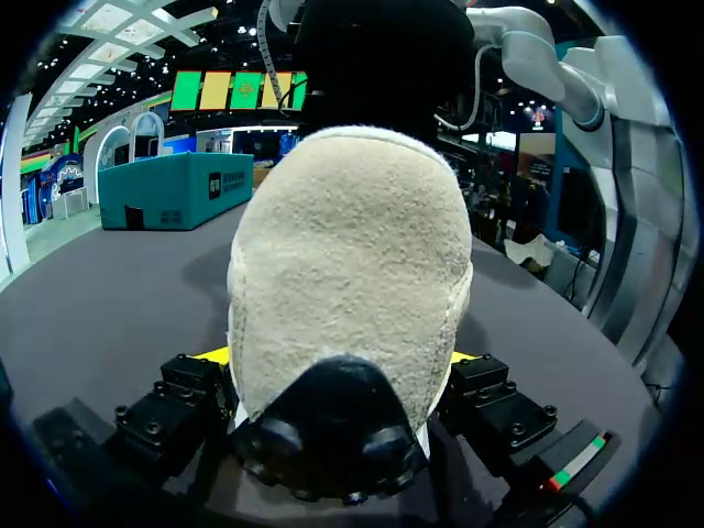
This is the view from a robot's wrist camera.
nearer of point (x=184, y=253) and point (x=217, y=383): point (x=217, y=383)
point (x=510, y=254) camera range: 1.7 m
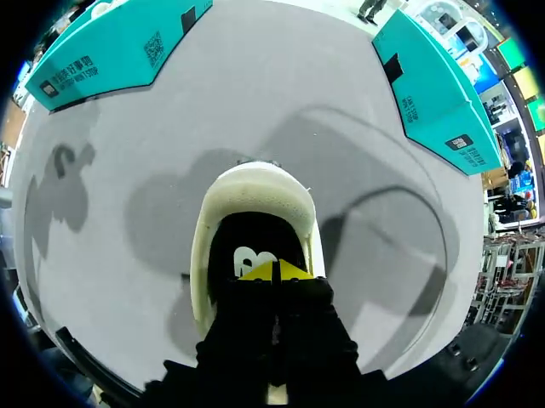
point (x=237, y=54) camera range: 0.2 m
